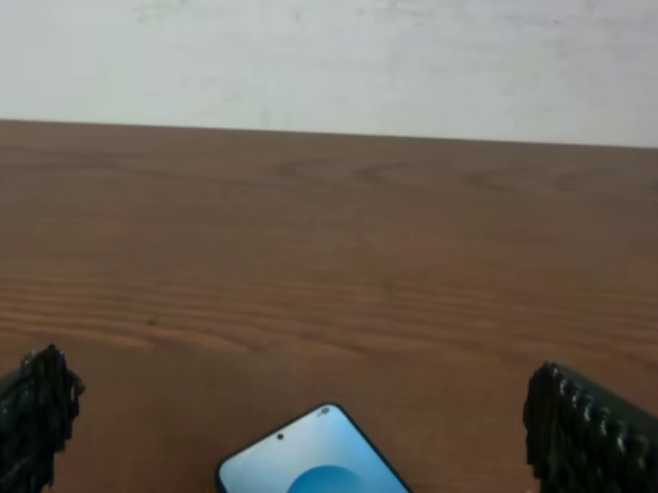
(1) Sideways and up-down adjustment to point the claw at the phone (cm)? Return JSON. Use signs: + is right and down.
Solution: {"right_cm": 0.8, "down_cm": 14.8}
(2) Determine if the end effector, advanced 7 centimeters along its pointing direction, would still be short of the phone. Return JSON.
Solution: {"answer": true}
